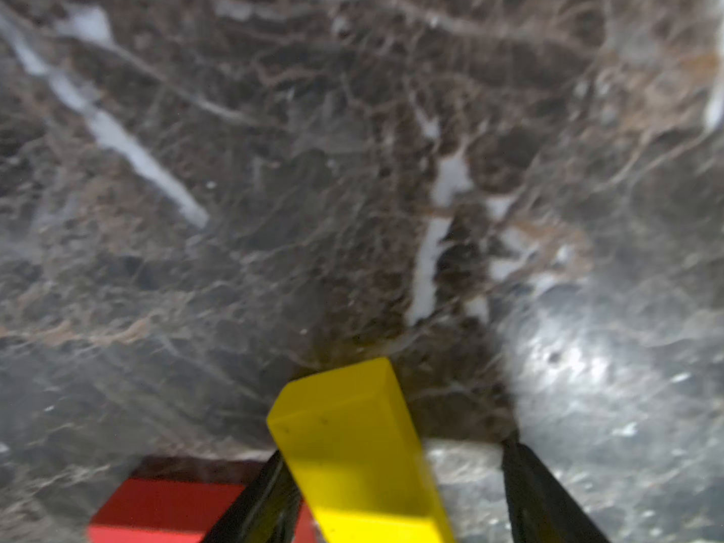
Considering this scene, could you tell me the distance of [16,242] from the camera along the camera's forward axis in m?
0.094

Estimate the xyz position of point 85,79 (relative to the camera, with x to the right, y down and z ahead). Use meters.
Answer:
(-0.057, -0.038, 0.077)

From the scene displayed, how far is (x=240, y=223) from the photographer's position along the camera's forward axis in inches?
3.21

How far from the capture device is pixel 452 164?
69mm

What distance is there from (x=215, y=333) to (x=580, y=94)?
97 millimetres

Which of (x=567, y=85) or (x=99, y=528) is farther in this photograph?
(x=99, y=528)

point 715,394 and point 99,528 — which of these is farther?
point 99,528

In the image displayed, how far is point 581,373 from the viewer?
7.8cm

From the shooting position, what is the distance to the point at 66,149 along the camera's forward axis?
83 millimetres

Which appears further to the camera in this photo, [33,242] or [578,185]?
[33,242]

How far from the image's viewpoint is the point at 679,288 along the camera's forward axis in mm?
67

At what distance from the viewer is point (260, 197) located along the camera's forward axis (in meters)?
0.079

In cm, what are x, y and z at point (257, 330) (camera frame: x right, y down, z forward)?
(-2.6, 1.4, 9.0)

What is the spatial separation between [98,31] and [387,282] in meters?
0.076

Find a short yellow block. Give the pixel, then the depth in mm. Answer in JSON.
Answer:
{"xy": [366, 461], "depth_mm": 78}

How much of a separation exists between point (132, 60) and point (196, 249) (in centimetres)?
3.8

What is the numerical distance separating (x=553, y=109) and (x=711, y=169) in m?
0.033

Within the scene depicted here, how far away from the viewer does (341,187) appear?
0.075 meters
